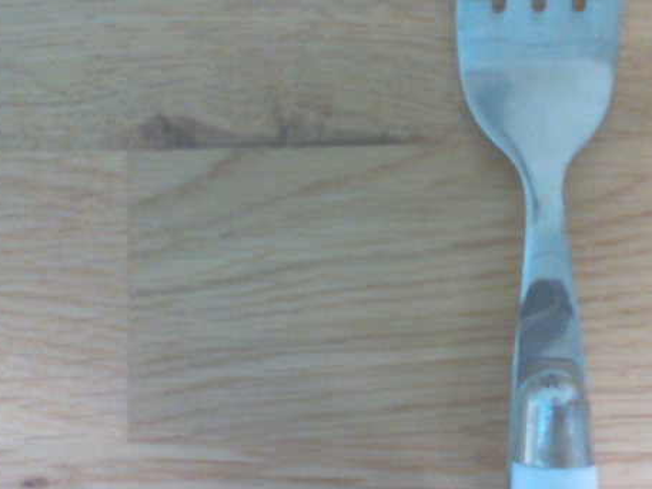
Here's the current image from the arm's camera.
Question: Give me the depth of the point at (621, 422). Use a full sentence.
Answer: Relative to the camera, the point at (621, 422) sits at a depth of 0.146m.

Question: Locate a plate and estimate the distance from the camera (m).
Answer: I don't see the plate anywhere in the frame.

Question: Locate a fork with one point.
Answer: (541, 110)

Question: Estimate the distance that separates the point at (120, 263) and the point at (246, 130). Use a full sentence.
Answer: The estimated distance from the point at (246, 130) to the point at (120, 263) is 0.032m.

